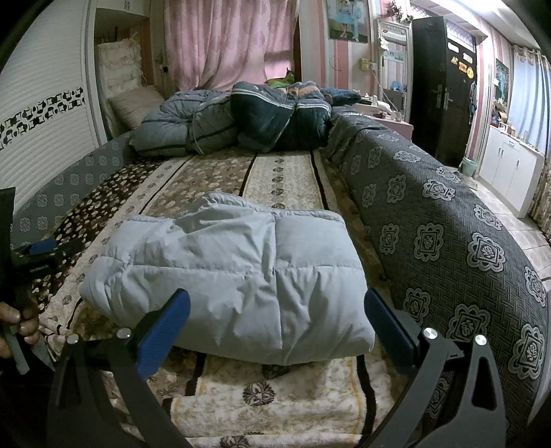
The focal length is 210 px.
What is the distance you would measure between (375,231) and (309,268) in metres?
0.282

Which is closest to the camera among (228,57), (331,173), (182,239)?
(182,239)

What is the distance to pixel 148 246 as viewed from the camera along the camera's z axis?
34.0 cm

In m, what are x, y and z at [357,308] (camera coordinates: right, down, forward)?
(0.110, 0.109, 0.252)

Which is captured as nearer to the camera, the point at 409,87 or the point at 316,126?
the point at 316,126

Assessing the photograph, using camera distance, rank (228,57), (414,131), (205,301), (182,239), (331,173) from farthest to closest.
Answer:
(414,131), (228,57), (331,173), (182,239), (205,301)

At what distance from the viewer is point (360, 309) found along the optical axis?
0.822ft

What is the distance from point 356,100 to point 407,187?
1188mm

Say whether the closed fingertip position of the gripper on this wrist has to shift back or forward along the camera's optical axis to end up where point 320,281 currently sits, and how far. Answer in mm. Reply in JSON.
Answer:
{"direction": "forward", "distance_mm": 156}

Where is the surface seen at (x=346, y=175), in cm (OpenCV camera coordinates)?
(27.0, -19.3, 75.3)

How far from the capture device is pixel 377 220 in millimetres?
494

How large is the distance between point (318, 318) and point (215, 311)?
142mm

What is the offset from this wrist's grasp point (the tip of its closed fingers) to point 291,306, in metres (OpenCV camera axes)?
(0.021, 0.072, 0.145)

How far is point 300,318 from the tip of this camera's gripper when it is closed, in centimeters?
16.6

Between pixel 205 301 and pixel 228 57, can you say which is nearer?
pixel 205 301

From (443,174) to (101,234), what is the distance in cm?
113.8

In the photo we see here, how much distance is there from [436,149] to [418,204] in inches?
81.71

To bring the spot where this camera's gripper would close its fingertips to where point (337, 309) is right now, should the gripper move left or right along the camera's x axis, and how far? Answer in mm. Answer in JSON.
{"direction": "right", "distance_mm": 81}

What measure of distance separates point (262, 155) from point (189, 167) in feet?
1.322

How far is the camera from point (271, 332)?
0.860ft

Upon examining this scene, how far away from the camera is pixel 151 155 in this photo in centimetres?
123.9

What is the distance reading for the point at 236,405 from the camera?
0.232m

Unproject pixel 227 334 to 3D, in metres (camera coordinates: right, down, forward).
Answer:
(-0.066, 0.150, 0.262)

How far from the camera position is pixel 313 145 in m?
1.076

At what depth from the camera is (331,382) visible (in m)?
0.252

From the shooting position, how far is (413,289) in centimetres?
31.3
